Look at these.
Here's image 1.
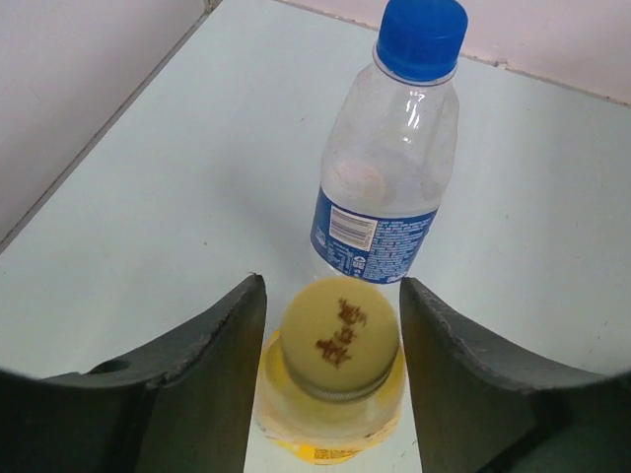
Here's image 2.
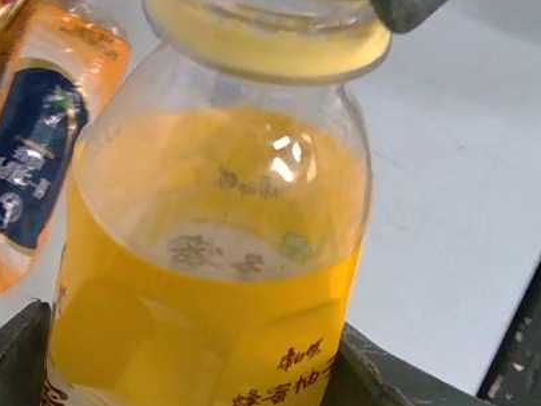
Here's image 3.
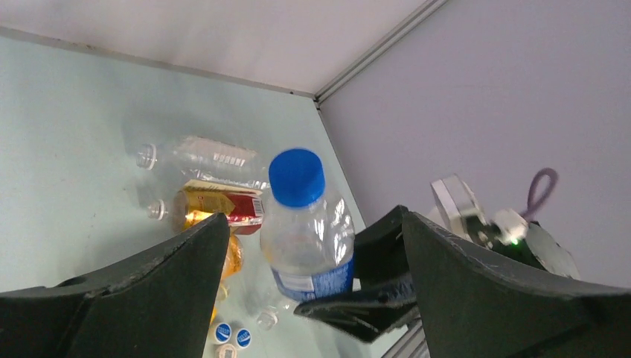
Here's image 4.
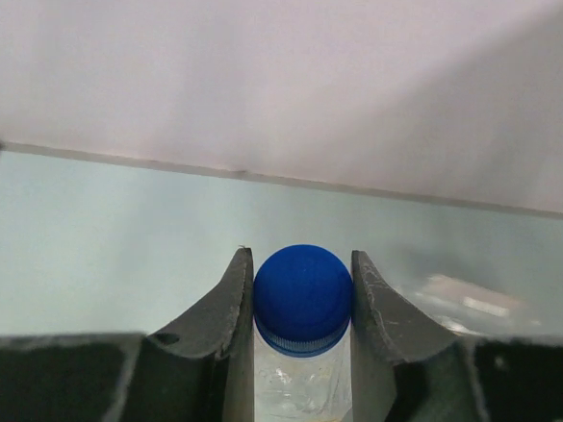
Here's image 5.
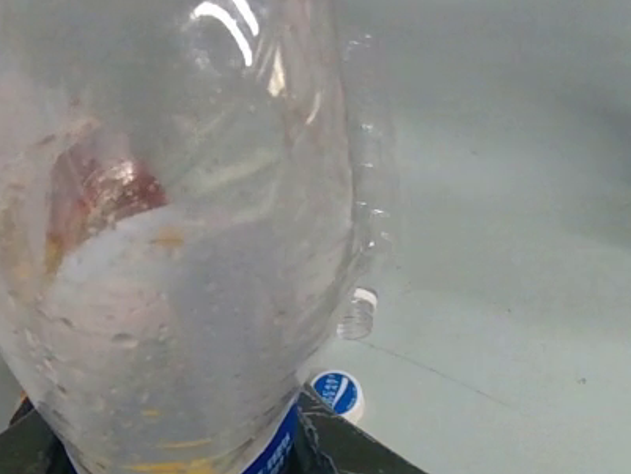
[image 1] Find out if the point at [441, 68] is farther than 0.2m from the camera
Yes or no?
No.
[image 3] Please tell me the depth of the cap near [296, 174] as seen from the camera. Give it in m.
0.169
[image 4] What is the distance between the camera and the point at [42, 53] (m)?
0.537
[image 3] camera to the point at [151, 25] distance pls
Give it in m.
0.558
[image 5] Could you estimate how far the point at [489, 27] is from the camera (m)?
0.528
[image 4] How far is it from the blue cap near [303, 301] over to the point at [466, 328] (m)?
0.480
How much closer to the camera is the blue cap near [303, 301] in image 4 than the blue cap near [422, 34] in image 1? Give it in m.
0.021
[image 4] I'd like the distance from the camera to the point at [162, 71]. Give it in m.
0.555
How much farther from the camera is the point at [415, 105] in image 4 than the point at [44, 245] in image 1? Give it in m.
0.245
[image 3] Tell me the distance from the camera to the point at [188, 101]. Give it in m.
0.642
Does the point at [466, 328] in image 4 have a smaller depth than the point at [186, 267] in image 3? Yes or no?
No.
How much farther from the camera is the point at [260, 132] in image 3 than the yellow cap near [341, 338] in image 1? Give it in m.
0.613
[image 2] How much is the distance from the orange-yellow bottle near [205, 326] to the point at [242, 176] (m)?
0.026
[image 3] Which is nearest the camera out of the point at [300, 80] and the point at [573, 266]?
point at [573, 266]
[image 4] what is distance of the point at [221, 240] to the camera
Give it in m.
0.605
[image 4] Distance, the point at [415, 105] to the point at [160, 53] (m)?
0.357
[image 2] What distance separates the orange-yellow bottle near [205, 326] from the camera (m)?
0.095
